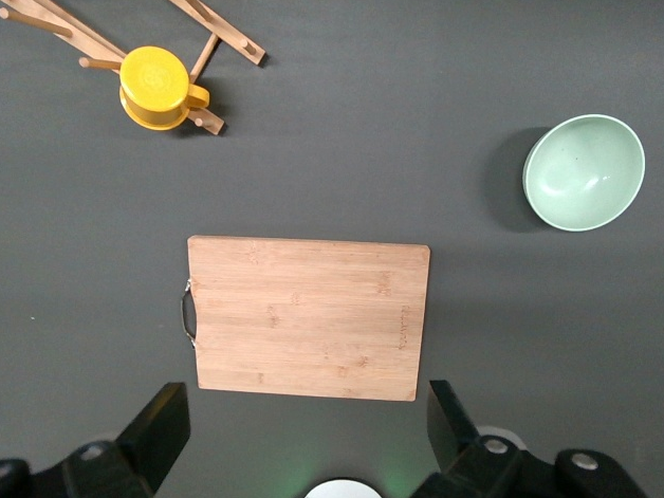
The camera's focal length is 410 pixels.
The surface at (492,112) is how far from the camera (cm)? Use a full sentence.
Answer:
The estimated depth of the surface at (492,112) from the camera is 51.1 centimeters.
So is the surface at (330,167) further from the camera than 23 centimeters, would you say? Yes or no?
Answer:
Yes.
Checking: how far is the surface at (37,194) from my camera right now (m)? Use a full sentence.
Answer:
The surface at (37,194) sits 0.573 meters from the camera.
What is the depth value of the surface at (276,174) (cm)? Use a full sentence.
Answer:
The distance from the camera to the surface at (276,174) is 54.6 centimeters.
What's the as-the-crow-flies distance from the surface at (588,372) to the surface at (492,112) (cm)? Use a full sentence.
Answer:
The estimated distance from the surface at (492,112) to the surface at (588,372) is 40.2 centimeters.
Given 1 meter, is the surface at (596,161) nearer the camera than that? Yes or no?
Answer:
Yes.
